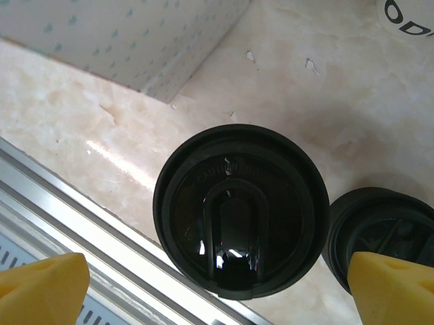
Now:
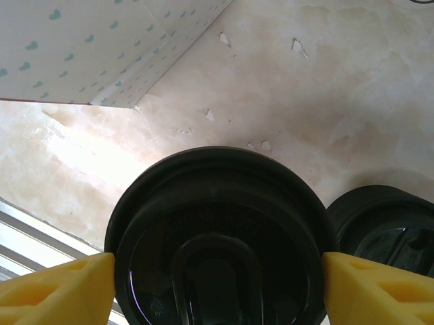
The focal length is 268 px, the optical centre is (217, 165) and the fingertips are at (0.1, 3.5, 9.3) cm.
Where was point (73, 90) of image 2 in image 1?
[131, 75]
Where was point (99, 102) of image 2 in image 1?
[146, 90]
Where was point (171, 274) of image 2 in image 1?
[203, 209]
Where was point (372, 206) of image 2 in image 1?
[369, 199]
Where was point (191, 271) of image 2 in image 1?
[217, 206]
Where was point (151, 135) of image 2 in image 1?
[184, 130]
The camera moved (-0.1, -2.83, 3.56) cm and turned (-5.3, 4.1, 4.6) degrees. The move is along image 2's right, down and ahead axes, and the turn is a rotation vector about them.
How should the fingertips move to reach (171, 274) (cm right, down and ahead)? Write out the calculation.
Match in image 1: (203, 209)
Lens distortion: small
Corrected for the turn = (203, 209) rotated by (5.3, -4.1, -4.6) degrees = (187, 186)
Disparity in y = 186 - 274 = -88 px
Pixels from centre = 186 - 165 = 21 px
Depth = (focal length * move down - pixels from centre * move ahead) / disparity = (268 * (-2.83) - 21 * 3.56) / (-88) = (-758.44 - 74.76) / (-88) = -833.2 / (-88) = 9.5 cm
Right of the camera = (x - centre x) * depth / focal length = (171 - 217) * 9.5 / 268 = -1.6 cm
Down from the camera = (y - centre y) * depth / focal length = (274 - 165) * 9.5 / 268 = 3.9 cm
From the fingertips = (right, down, depth) - fingertips = (-1.6, 3.9, 9.5) - (0.1, 3.5, 9.3) = (-1.7, 0.4, 0.2) cm
Would closing now pinch that exact spot? yes
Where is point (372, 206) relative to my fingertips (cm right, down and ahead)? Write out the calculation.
Match in image 1: (369, 199)
Lens distortion: small
Corrected for the turn = (369, 199) rotated by (5.3, -4.1, -4.6) degrees = (345, 162)
Disparity in y = 162 - 206 = -44 px
Pixels from centre = 162 - 165 = -3 px
Depth = (focal length * move down - pixels from centre * move ahead) / disparity = (268 * (-2.83) - (-3) * 3.56) / (-44) = (-758.44 - (-10.68)) / (-44) = -747.76 / (-44) = 17.0 cm
Right of the camera: about 10.0 cm
Down from the camera: about 2.6 cm
From the fingertips = (right, down, depth) - fingertips = (10.0, 2.6, 17.0) - (0.1, 3.5, 9.3) = (9.9, -0.9, 7.7) cm
Would closing now pinch that exact spot? no
